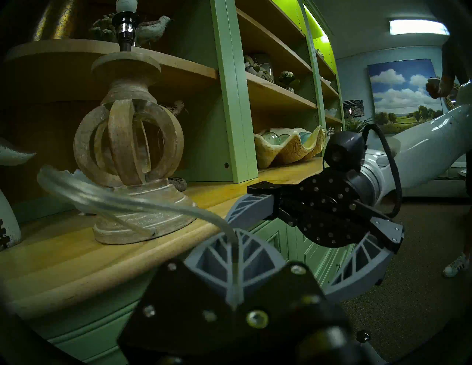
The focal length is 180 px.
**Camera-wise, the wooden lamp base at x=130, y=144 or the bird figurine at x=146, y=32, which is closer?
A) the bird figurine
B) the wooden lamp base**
B

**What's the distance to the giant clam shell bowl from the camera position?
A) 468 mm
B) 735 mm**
B

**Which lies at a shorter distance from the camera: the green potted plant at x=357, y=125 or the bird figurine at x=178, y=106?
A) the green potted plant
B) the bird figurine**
B

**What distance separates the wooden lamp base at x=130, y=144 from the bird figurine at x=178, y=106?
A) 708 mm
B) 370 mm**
B

